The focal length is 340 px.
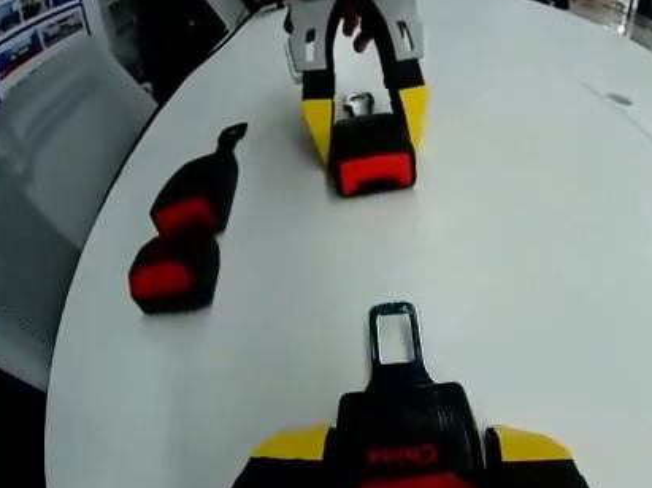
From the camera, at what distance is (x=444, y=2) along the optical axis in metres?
0.79

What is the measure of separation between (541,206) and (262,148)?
0.24 meters

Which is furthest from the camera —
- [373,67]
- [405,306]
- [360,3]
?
[373,67]

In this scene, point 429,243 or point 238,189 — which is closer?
point 429,243

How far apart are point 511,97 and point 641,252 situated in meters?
0.22

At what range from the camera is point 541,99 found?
0.959 ft

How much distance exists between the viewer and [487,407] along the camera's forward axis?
0.12 metres

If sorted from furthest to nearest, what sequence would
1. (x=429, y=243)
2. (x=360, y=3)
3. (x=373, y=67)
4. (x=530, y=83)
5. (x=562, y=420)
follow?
1. (x=373, y=67)
2. (x=530, y=83)
3. (x=360, y=3)
4. (x=429, y=243)
5. (x=562, y=420)

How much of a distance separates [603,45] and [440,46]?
1.618 feet

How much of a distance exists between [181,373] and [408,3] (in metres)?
0.28

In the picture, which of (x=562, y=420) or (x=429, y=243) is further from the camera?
(x=429, y=243)

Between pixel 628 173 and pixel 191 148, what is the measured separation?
17.01 inches

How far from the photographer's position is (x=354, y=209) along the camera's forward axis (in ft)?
0.71

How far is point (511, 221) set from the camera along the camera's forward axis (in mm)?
185

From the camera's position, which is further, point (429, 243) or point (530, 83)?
point (530, 83)

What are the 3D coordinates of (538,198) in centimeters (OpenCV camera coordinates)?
(14.0, -3.5, 19.3)

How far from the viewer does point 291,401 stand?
14.4 centimetres

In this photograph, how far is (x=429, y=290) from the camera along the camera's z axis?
0.17 meters

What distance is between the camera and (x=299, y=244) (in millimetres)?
207

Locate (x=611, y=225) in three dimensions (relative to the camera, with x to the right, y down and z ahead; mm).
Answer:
(187, -19, 165)

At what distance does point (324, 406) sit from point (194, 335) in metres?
0.09

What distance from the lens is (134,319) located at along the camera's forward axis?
0.20 m

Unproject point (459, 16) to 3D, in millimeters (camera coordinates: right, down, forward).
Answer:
(274, -557, 623)
